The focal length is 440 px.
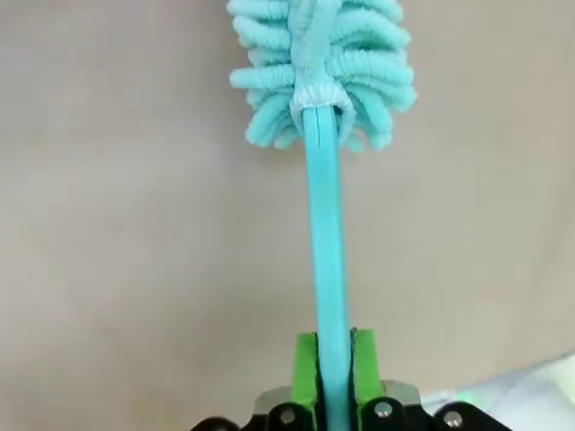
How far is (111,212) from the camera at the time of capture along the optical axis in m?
0.288

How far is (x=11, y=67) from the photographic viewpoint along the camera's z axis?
26.7 cm

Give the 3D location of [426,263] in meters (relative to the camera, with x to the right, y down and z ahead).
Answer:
(0.106, 0.036, 0.322)

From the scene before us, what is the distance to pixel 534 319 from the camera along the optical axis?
34.3 centimetres

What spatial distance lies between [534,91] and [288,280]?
0.258 meters

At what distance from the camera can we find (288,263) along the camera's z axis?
30.7cm

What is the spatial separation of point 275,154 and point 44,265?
0.185 m

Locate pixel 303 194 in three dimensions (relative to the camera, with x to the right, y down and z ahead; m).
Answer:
(0.011, -0.015, 0.304)

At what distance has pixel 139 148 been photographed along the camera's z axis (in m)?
0.287

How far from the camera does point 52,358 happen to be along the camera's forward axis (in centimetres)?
28.9

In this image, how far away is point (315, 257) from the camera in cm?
12.2

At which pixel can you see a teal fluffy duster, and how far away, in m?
(321, 32), 0.114 m

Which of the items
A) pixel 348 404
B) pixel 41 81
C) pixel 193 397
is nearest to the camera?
pixel 348 404

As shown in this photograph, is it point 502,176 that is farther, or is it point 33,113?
point 502,176

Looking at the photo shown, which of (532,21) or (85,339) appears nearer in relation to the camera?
(85,339)

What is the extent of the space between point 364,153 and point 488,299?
16.1 centimetres

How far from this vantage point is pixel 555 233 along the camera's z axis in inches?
13.30

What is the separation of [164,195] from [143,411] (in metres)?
0.165
